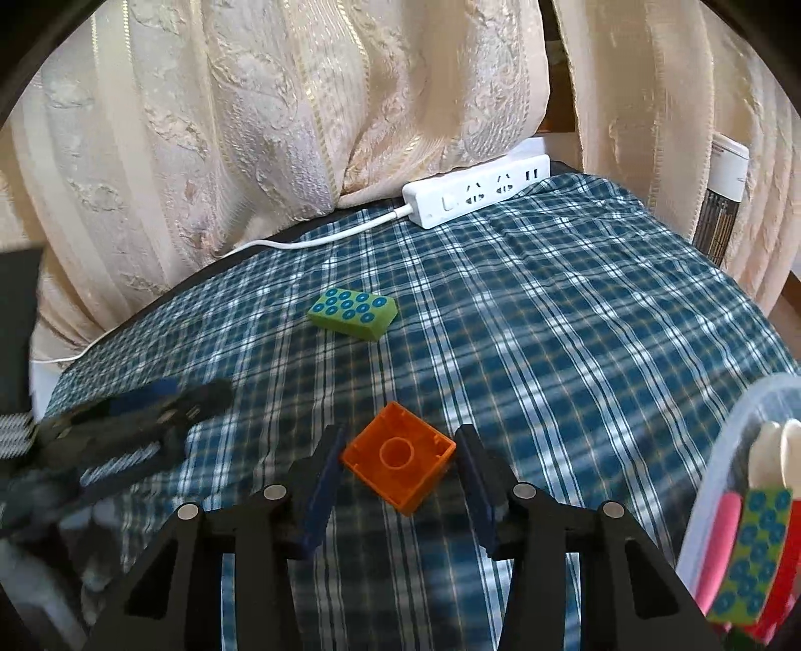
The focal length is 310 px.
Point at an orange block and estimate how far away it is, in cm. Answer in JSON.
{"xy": [399, 457], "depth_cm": 11.1}
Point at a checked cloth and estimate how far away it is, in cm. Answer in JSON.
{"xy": [576, 311], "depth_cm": 17.8}
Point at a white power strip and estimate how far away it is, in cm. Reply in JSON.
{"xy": [476, 193], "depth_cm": 28.4}
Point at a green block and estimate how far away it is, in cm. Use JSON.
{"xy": [353, 314], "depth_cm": 20.6}
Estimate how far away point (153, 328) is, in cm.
33.5
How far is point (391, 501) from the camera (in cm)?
10.0
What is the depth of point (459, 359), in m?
0.178
